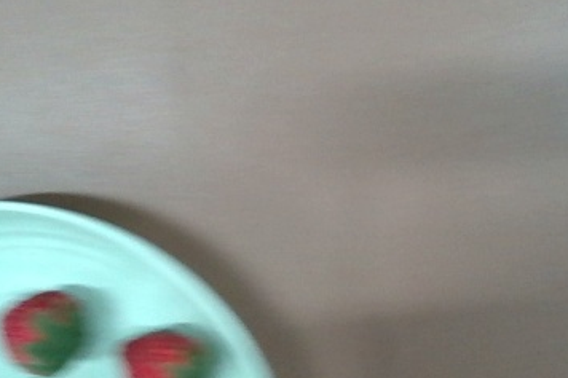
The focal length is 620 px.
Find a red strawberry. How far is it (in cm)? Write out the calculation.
Location: (42, 329)
Edges: (9, 351), (82, 315)
Span in pixels = √((82 − 9)² + (351 − 315)²) = 81 px
Physical span ≈ 2.7 cm
Depth = focal length × physical span / span in pixels = 620 × 2.7 / 81 = 20.7 cm
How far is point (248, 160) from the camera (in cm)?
22.7
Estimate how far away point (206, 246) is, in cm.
23.5
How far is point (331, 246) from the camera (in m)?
0.234
